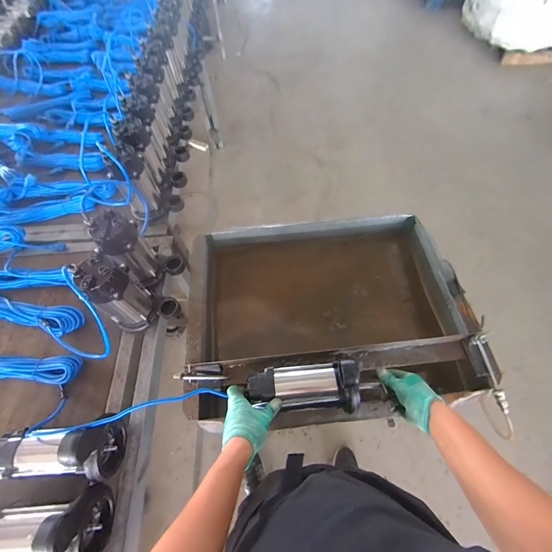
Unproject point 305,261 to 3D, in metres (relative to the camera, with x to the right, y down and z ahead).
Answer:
(0.100, -0.050, 0.980)

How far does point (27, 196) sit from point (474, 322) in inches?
56.30

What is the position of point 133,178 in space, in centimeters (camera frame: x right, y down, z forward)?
(-40.9, -27.9, 82.3)

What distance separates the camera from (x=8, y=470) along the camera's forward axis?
55.4 centimetres

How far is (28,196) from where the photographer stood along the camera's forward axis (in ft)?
3.207

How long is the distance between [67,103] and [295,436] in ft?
5.815

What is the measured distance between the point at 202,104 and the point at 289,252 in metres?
1.633

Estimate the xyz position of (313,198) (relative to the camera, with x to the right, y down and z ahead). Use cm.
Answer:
(25.0, -51.6, 192.3)

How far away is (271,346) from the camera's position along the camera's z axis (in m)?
0.880

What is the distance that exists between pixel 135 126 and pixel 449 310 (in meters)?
1.048

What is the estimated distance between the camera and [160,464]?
1302 mm

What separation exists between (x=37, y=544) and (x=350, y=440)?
120.8 centimetres

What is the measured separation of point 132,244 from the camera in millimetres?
692

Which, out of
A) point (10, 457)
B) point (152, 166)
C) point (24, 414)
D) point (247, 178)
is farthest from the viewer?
point (247, 178)

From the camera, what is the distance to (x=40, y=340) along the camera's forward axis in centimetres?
78.8

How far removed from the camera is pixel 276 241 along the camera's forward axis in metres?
0.984

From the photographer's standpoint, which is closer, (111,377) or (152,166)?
(111,377)

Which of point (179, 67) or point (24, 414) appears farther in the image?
point (179, 67)

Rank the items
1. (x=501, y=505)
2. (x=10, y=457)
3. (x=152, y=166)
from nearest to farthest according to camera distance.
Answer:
(x=501, y=505) < (x=10, y=457) < (x=152, y=166)

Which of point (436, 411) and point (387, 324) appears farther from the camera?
point (387, 324)

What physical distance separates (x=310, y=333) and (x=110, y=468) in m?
0.572

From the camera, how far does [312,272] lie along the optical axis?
985mm

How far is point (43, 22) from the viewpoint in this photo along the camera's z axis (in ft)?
5.033
